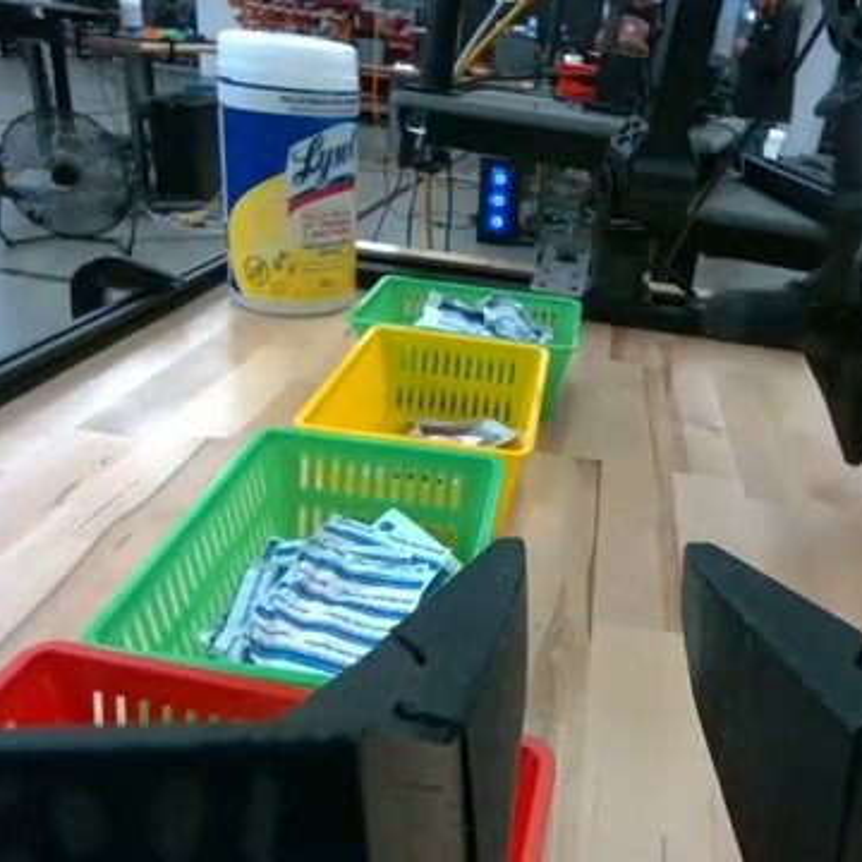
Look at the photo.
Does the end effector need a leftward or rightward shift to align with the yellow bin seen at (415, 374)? Should be left.
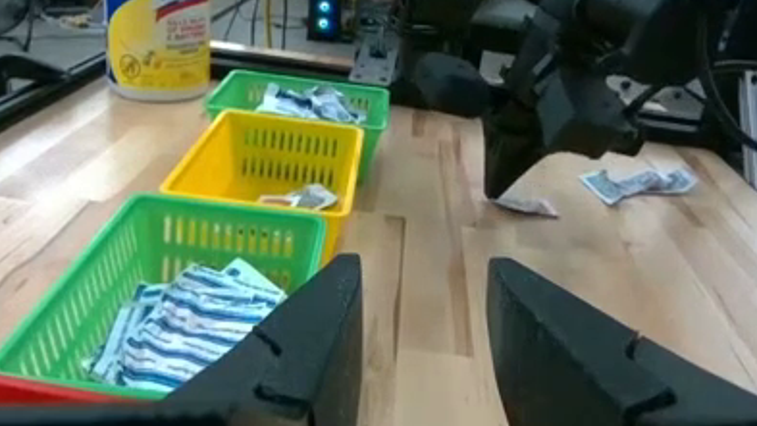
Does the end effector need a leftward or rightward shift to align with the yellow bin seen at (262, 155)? Should be left.
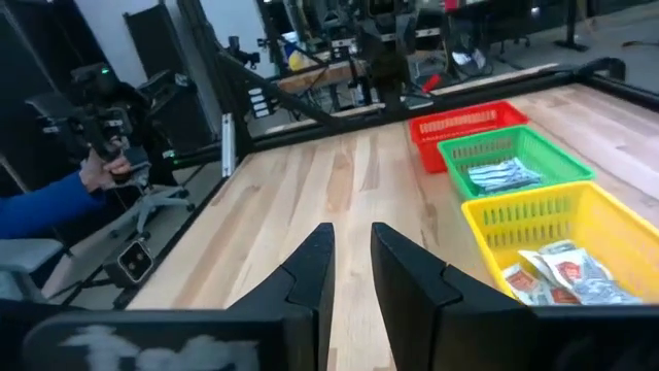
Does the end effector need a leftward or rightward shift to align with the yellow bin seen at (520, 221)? Should be right.
